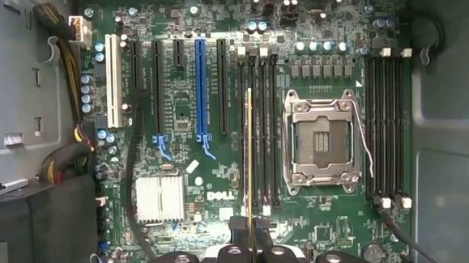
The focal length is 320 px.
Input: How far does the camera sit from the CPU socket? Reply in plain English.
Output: The z-distance from the camera to the CPU socket is 0.311 meters.
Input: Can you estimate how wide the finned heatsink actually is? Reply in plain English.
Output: From the image, the width of the finned heatsink is estimated at 0.045 meters.
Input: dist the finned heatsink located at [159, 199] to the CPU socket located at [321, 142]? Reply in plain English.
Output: The vector from the finned heatsink to the CPU socket has a length of 0.166 meters.
